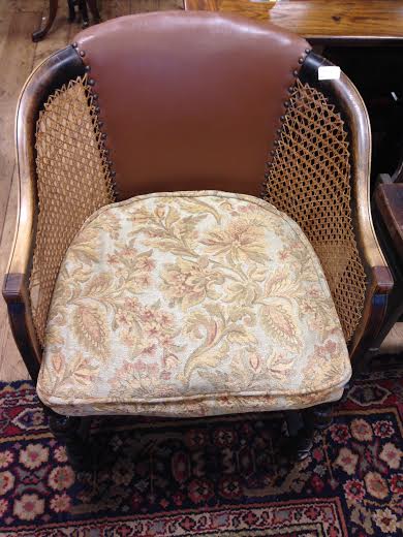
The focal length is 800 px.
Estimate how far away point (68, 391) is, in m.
1.304
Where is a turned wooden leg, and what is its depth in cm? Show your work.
Pixel: (71, 439)
Opposite edges: (51, 411), (89, 468)
Apparent size = sqrt((89 - 51)**2 + (468 - 411)**2) = 69 px
True size ~ 12.7 cm
Depth = focal length * true size / apparent size = 800 * 12.7 / 69 = 147.2 cm
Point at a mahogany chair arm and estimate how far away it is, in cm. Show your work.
Pixel: (360, 199)
Opposite edges: (331, 63), (374, 346)
Apparent size = sqrt((374 - 331)**2 + (346 - 63)**2) = 286 px
True size ~ 49.1 cm
Depth = focal length * true size / apparent size = 800 * 49.1 / 286 = 137.3 cm
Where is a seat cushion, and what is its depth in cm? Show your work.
Pixel: (192, 312)
Opposite edges: (50, 315), (335, 312)
Apparent size = sqrt((335 - 50)**2 + (315 - 312)**2) = 285 px
True size ~ 49.4 cm
Depth = focal length * true size / apparent size = 800 * 49.4 / 285 = 138.7 cm
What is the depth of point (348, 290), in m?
1.398
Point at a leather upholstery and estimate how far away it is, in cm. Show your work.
Pixel: (189, 98)
Opposite edges: (94, 92), (286, 98)
Apparent size = sqrt((286 - 94)**2 + (98 - 92)**2) = 192 px
True size ~ 34.1 cm
Depth = focal length * true size / apparent size = 800 * 34.1 / 192 = 142.1 cm
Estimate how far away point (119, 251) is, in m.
1.460
